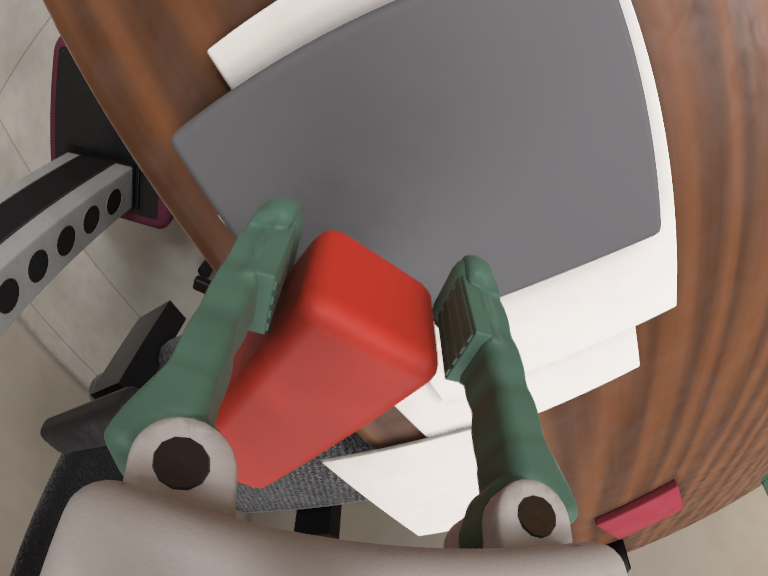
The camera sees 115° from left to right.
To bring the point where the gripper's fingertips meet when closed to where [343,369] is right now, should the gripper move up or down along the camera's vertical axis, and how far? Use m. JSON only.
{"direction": "down", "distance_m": 0.032}

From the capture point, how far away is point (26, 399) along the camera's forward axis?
1181 millimetres

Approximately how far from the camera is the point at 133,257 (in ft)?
3.58

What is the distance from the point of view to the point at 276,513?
2.17m

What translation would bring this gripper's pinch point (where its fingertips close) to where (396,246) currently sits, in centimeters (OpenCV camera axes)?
(1.0, -1.2, 5.2)

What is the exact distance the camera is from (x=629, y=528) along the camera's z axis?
55.1cm

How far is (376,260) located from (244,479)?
0.13m

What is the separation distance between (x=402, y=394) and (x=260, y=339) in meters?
0.05

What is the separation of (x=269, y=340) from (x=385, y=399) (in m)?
0.04

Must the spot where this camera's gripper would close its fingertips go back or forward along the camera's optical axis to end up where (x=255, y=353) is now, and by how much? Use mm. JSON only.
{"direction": "back", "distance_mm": 22}

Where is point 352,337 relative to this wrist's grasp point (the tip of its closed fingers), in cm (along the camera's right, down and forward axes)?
(-0.4, 2.1, -3.5)

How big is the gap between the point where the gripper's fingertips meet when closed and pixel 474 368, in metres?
0.05

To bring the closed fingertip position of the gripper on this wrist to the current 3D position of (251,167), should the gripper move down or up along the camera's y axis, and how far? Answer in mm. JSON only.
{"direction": "up", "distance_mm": 47}

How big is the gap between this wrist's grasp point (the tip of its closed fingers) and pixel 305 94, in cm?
7.9

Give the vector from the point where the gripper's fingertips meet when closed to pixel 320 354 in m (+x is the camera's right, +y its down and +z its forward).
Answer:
(-0.013, 0.027, -0.032)

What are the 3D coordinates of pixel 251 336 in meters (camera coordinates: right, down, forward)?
(-0.048, 0.018, 0.133)

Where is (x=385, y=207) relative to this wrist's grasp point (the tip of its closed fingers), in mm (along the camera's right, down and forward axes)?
(5, -29, 40)

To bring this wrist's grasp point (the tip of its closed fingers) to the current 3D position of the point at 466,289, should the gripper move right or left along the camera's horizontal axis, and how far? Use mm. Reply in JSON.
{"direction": "right", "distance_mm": 31}

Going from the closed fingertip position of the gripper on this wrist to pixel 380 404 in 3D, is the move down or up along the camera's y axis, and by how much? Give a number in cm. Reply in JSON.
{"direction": "down", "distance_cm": 4.6}

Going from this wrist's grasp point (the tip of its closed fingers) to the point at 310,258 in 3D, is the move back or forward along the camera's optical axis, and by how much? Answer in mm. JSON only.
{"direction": "back", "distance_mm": 21}
